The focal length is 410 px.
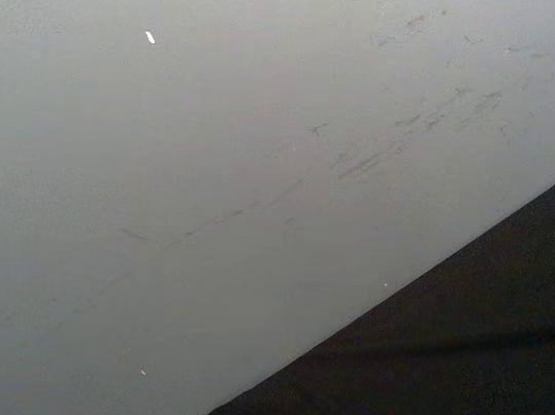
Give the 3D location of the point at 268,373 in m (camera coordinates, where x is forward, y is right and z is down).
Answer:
(0.458, -0.010, 0.188)

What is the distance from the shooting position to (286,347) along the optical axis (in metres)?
0.46

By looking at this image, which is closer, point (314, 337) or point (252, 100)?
point (252, 100)

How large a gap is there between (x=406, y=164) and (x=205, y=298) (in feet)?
0.88

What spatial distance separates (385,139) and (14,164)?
0.36 meters

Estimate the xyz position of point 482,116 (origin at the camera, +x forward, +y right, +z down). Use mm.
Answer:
(496, 247, -110)

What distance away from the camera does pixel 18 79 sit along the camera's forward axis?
321 millimetres

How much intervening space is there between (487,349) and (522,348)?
0.091 ft

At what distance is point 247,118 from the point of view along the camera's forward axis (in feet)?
1.29

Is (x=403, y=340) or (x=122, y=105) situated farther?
(x=403, y=340)

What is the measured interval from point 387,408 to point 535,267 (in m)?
0.23

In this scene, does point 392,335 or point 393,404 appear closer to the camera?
point 393,404

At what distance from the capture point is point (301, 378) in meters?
0.43

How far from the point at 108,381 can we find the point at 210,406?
0.376 feet

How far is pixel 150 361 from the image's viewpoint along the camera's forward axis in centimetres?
41.3

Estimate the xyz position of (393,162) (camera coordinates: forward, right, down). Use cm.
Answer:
(46.1, 13.0, -5.1)

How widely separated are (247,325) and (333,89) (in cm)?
26.8

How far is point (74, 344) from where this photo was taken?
38.4cm

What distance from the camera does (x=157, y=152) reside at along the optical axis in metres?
0.37

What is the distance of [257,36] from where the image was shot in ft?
1.25

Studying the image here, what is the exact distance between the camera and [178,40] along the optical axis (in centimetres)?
35.5
